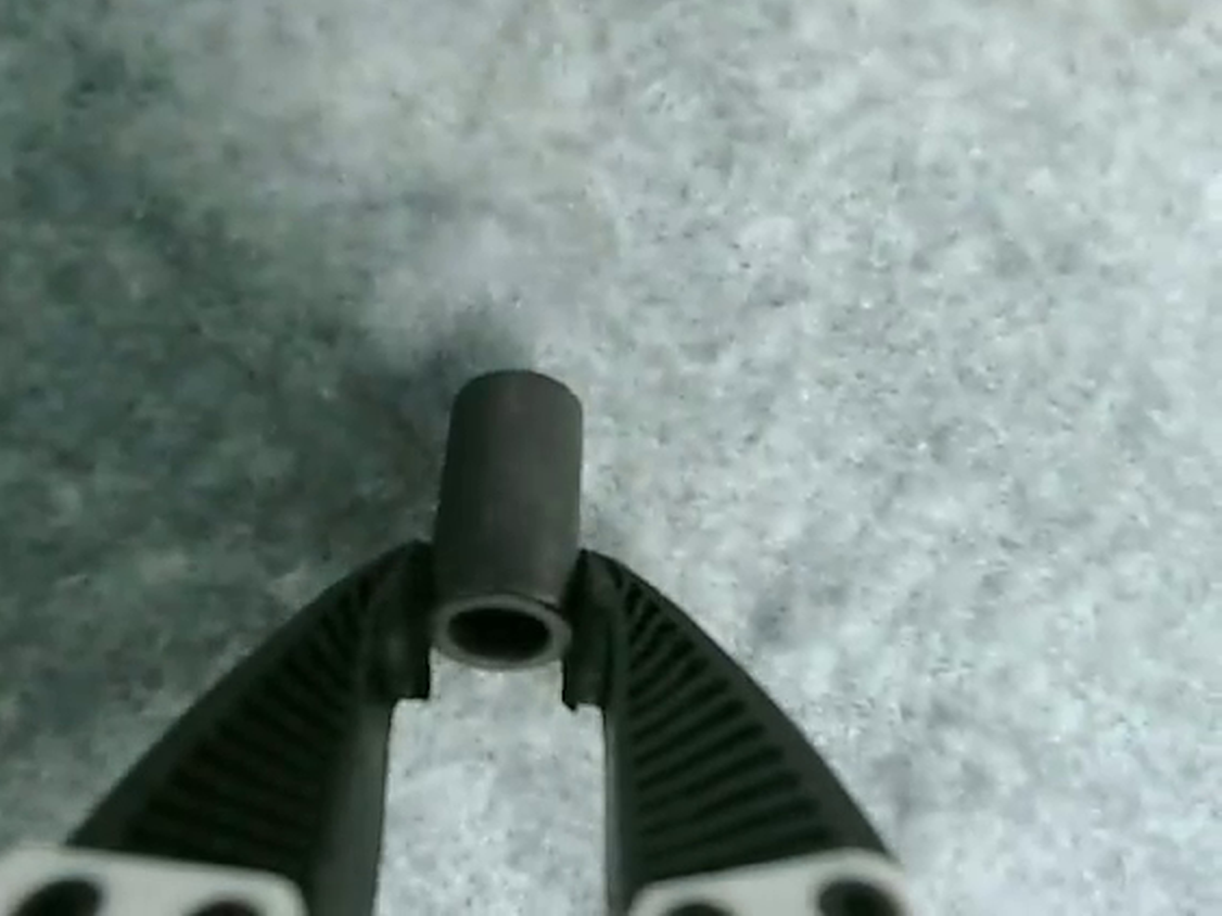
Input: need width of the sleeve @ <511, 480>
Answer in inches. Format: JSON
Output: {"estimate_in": 0.7}
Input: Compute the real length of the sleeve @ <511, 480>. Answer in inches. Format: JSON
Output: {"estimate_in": 1.5}
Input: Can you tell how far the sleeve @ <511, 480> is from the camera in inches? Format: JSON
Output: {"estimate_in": 4.7}
